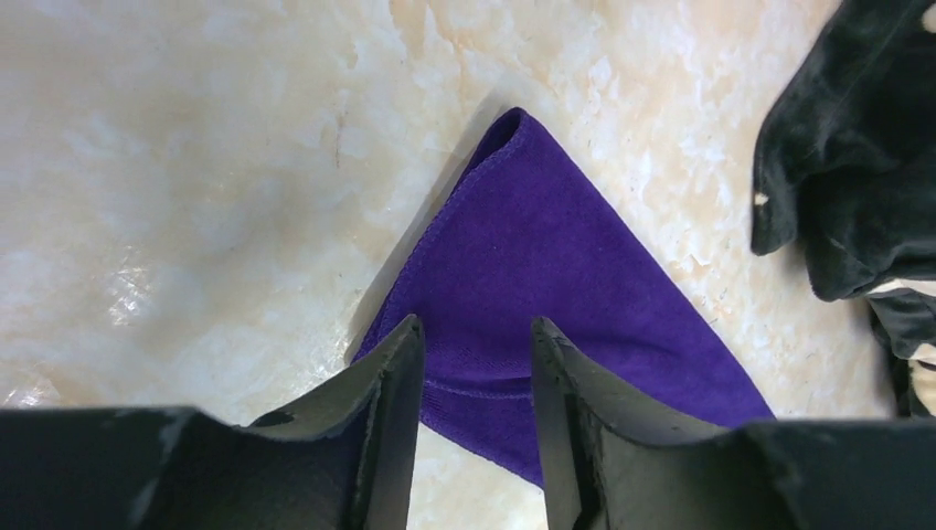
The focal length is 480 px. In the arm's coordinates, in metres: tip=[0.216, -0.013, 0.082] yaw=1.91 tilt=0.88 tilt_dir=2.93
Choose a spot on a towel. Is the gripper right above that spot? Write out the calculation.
Towel: at (552, 254)
Spot straight below the gripper: (391, 289)
Error right in the picture ≈ 0.089 m
Error up in the picture ≈ 0.010 m
Picture right, in the arm's axes = (cos(yaw), sin(yaw)) = (cos(1.91), sin(1.91)) = (-0.333, 0.943)
Picture up, in the arm's axes = (-sin(yaw), cos(yaw)) = (-0.943, -0.333)
Move = error right × picture right + error up × picture up = 0.089 × (-0.333, 0.943) + 0.010 × (-0.943, -0.333) = (-0.039, 0.081) m
Target = tip + move = (0.216, -0.013) + (-0.039, 0.081) = (0.177, 0.068) m
Distance to move = √((-0.039)² + 0.081²) = 0.090 m
Lined up (within 0.02 m)? 0.090 ≥ 0.02, so no
